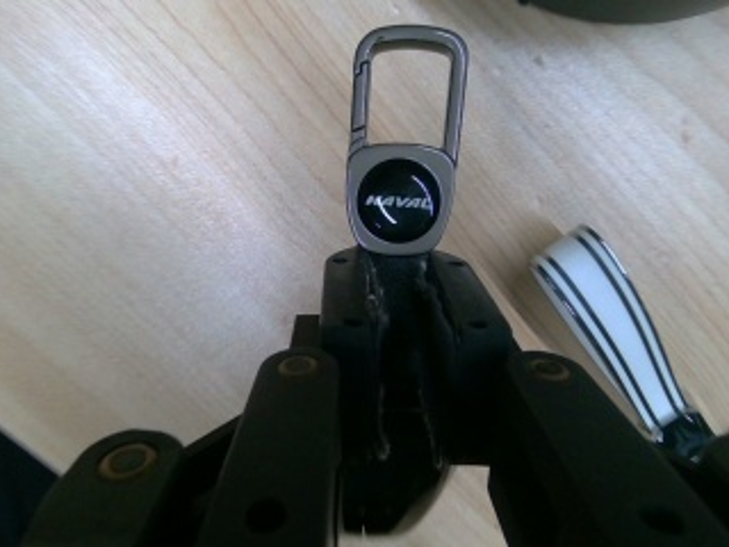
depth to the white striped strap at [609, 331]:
13.1 centimeters
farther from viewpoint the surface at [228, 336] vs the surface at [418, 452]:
the surface at [228, 336]
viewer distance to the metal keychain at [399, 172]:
8.1 centimeters
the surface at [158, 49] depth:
13.0 centimeters
